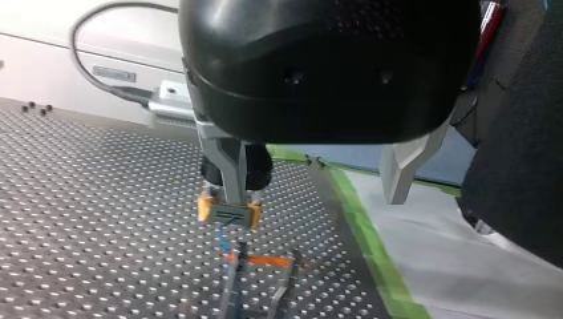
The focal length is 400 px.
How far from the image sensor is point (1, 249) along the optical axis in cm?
38.7

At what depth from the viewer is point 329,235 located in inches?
22.46

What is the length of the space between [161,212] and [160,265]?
10.8 centimetres

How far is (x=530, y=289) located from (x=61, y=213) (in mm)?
640

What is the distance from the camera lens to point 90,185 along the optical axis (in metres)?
0.535

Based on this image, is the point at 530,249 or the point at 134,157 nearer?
the point at 134,157

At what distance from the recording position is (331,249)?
0.538 metres

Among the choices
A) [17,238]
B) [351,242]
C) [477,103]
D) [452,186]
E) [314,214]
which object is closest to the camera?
[17,238]

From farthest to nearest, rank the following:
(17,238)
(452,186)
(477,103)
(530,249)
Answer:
(477,103) > (452,186) > (530,249) > (17,238)

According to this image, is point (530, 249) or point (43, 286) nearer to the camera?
point (43, 286)

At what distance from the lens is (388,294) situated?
1.561 ft

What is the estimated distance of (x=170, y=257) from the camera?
17.25 inches

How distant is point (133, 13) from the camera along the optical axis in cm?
117.9

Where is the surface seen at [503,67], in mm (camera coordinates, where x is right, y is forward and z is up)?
(586, 1089, 282)

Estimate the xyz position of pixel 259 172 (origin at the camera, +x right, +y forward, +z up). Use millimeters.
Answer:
(-26, 395, 0)

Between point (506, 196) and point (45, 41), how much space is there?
120.5 cm

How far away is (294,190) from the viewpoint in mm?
683

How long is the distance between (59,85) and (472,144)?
46.72 inches

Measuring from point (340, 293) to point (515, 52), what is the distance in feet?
3.013

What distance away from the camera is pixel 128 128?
0.756 metres

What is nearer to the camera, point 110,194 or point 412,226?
point 110,194

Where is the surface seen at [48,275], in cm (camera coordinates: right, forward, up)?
(-21.8, 37.1, -9.5)

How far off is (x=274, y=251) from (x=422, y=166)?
2.017ft
